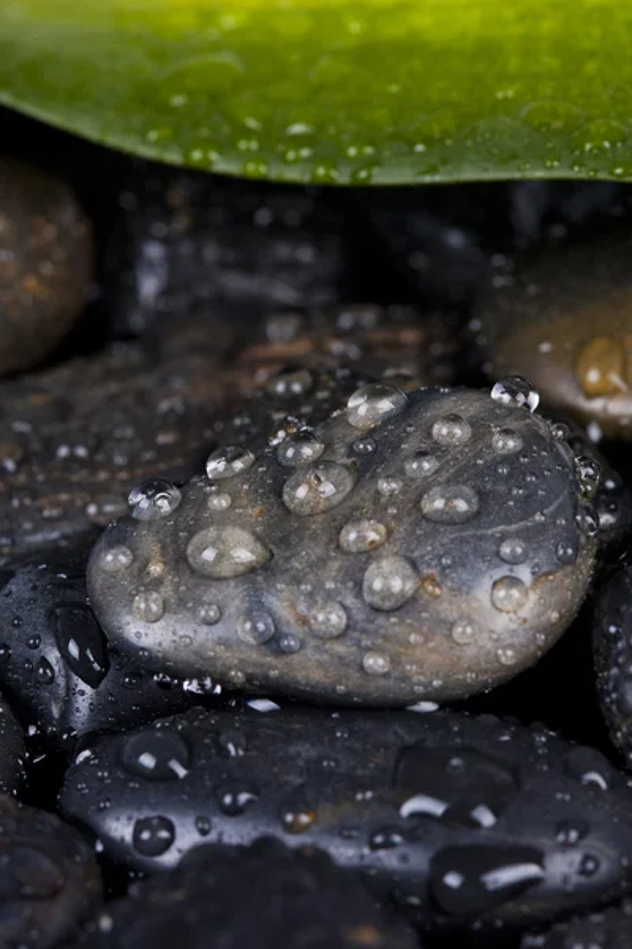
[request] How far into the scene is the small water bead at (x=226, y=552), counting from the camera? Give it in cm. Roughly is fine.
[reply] The small water bead at (x=226, y=552) sits about 14 cm away.
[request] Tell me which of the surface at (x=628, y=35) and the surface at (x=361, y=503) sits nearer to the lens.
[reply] The surface at (x=361, y=503) is closer to the camera.
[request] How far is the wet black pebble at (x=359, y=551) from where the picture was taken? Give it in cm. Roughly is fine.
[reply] Looks like 14 cm.
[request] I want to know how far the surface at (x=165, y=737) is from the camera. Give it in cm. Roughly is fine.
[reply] About 14 cm.
